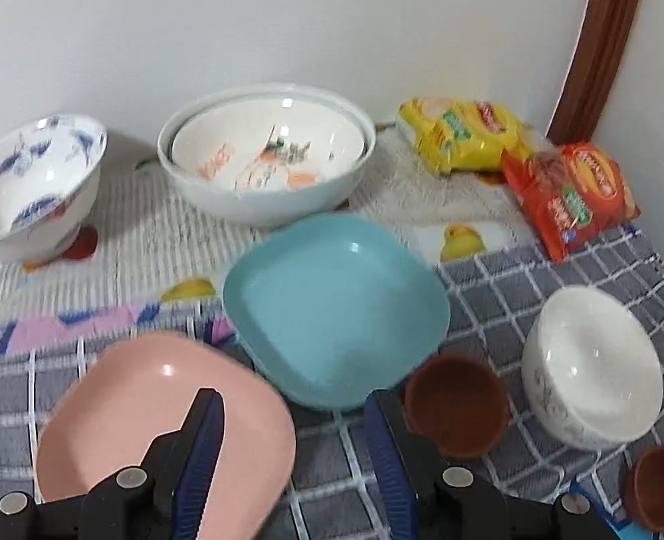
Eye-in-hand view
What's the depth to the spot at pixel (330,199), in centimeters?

32.7 centimeters

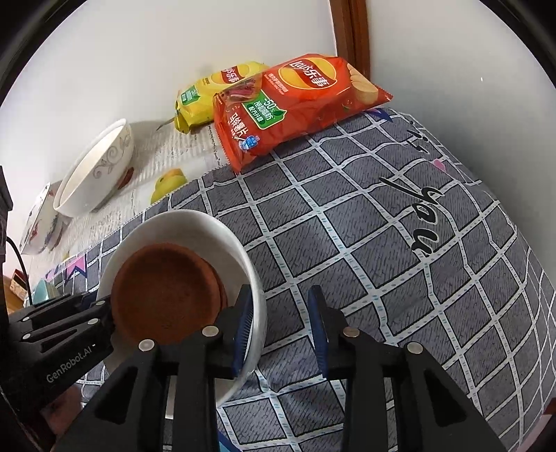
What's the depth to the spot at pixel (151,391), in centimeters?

4.5 centimeters

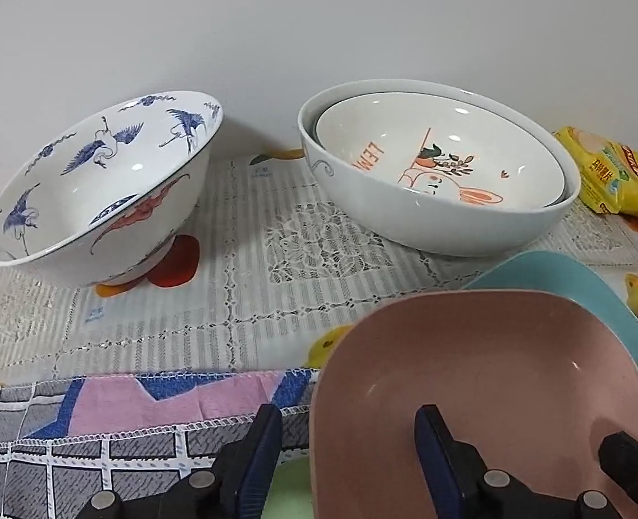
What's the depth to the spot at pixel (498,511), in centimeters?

5.3 centimeters

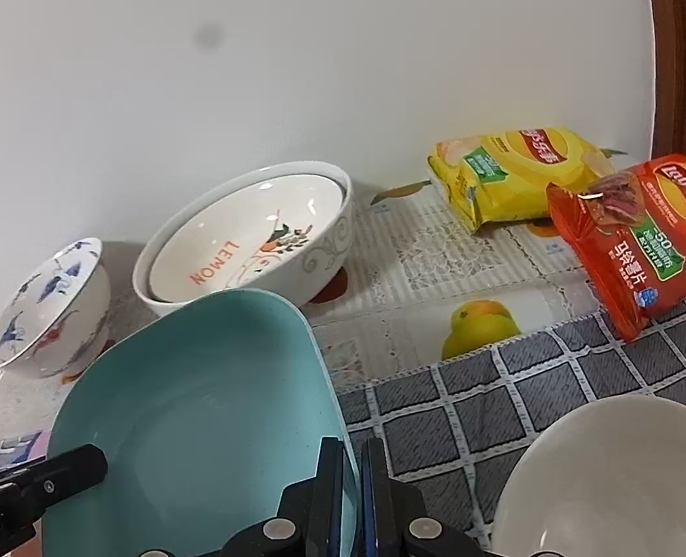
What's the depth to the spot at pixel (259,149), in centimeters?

39.8 centimeters

